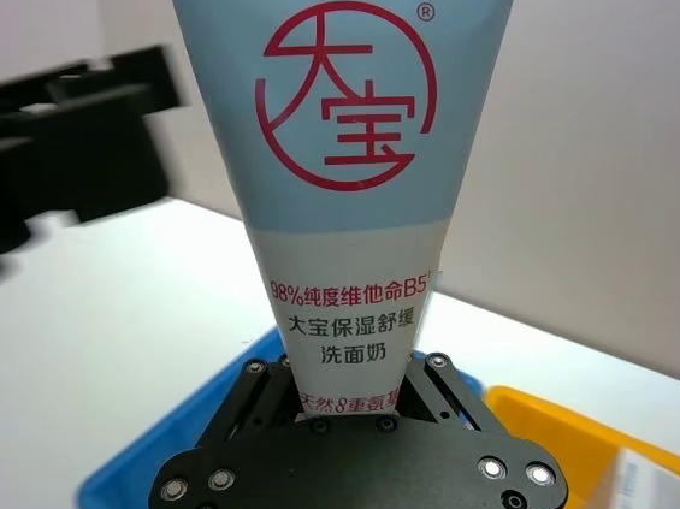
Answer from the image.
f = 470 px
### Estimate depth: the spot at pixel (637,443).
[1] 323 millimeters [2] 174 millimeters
[1] 323 millimeters

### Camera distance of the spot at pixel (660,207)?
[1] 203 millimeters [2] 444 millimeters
[2] 444 millimeters

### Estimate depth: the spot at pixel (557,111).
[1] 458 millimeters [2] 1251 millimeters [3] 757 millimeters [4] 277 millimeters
[1] 458 millimeters

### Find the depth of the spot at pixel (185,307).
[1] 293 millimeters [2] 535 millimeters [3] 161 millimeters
[2] 535 millimeters

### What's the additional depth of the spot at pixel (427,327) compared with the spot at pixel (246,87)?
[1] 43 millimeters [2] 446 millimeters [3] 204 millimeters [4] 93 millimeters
[2] 446 millimeters

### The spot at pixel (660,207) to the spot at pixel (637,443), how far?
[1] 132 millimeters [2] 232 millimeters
[2] 232 millimeters

